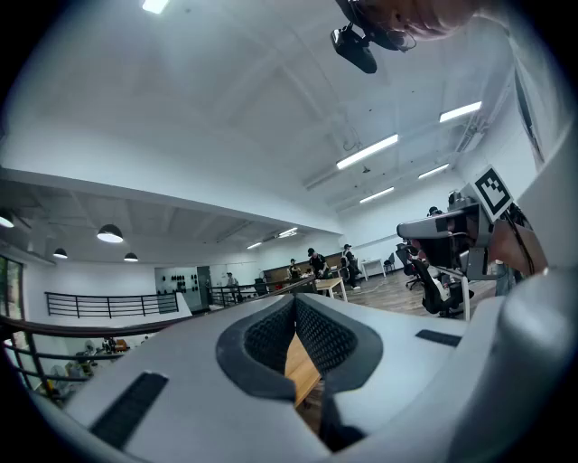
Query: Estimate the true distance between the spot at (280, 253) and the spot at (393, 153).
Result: ~6.68 meters
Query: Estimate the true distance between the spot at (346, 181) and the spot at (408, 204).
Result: ~3.17 meters
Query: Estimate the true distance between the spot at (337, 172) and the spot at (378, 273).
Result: ~4.83 meters
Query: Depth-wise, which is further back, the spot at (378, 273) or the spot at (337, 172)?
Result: The spot at (378, 273)
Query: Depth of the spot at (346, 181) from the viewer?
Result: ~4.55 meters
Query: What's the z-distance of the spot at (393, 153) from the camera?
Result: ~3.36 meters
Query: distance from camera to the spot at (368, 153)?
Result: ~2.25 meters
